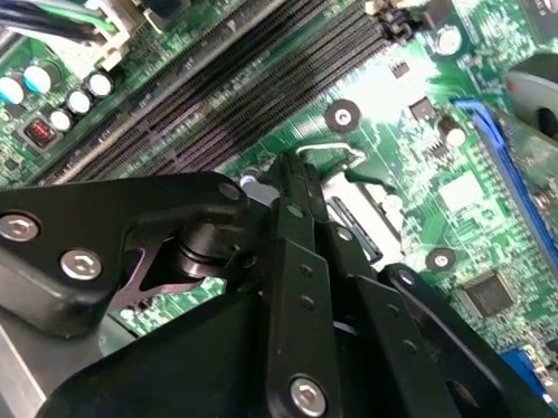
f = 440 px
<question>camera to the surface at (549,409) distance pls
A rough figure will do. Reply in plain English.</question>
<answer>The estimated depth of the surface at (549,409) from the camera is 9 centimeters.</answer>
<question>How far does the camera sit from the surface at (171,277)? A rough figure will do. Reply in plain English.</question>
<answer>The distance between the lens and the surface at (171,277) is 11 centimeters.</answer>
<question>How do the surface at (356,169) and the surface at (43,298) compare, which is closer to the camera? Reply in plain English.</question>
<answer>In this photo, of the surface at (356,169) and the surface at (43,298), the one closer to the camera is the surface at (43,298).</answer>
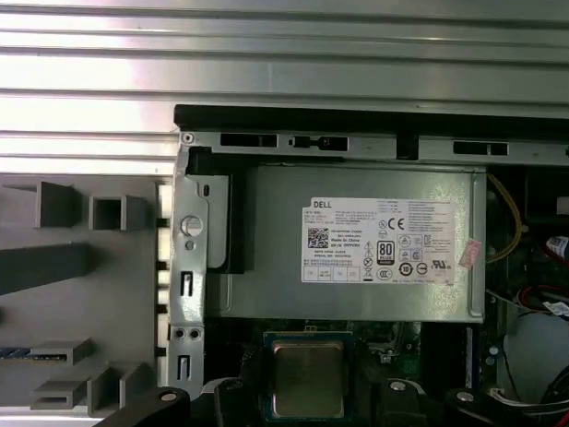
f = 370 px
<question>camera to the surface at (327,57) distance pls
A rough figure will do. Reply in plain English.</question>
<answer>The estimated depth of the surface at (327,57) from the camera is 35 centimeters.</answer>
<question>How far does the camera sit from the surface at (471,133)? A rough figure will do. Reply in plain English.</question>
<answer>The distance between the lens and the surface at (471,133) is 17 centimeters.</answer>
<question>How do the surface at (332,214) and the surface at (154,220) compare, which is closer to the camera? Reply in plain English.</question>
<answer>In this photo, of the surface at (332,214) and the surface at (154,220), the one closer to the camera is the surface at (332,214).</answer>
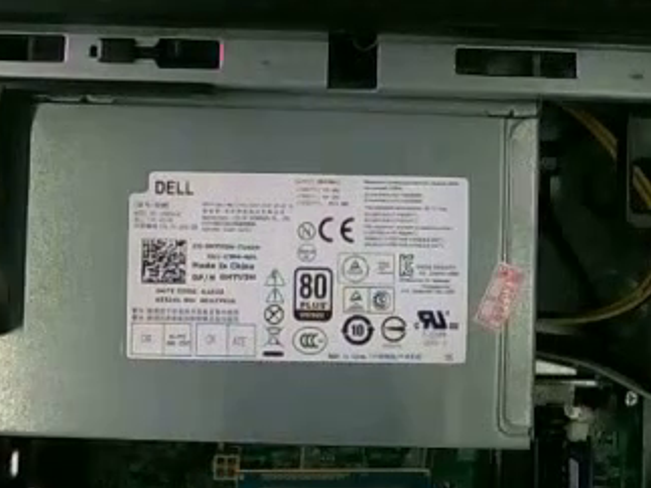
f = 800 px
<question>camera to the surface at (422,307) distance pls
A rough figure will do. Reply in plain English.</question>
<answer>The estimated depth of the surface at (422,307) from the camera is 18 centimeters.</answer>
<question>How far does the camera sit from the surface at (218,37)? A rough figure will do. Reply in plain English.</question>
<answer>The distance between the lens and the surface at (218,37) is 17 centimeters.</answer>
